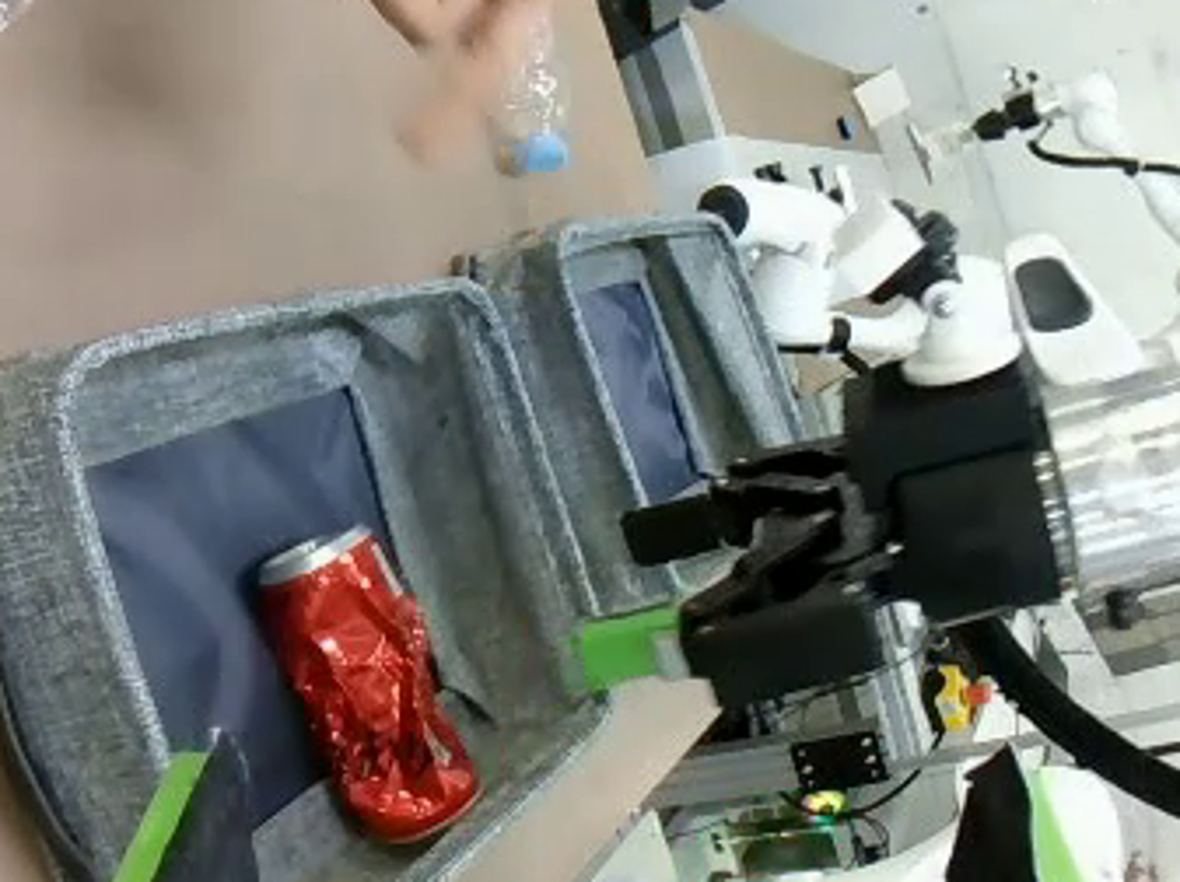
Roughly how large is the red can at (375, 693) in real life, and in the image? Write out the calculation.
Physical size ≈ 13.1 cm
Opposite edges: (308, 544), (438, 831)
Size in pixels = √((438 − 308)² + (831 − 544)²) = 315 px
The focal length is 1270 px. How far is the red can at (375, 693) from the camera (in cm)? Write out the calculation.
Distance = focal length × physical size ÷ size in pixels = 1270 × 13.1 ÷ 315 = 52.8 cm
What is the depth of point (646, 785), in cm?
78.1
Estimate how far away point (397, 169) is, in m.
0.69
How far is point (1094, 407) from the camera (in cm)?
38.1
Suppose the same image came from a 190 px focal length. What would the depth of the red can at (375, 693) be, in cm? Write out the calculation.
Distance = focal length × physical size ÷ size in pixels = 190 × 13.1 ÷ 315 = 7.9 cm
